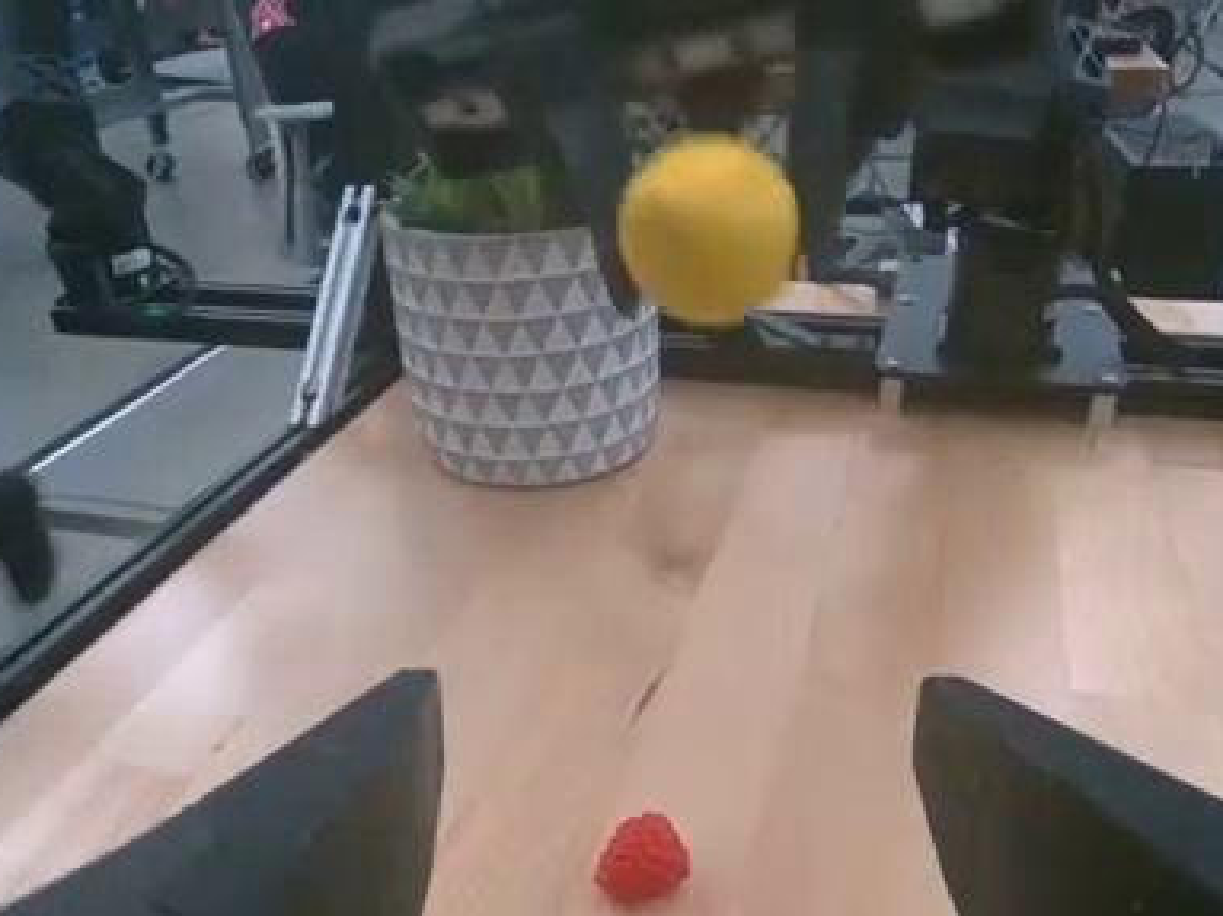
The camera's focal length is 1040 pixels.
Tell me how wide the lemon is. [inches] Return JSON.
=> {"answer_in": 1.6}
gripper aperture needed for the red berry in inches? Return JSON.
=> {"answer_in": 1.1}
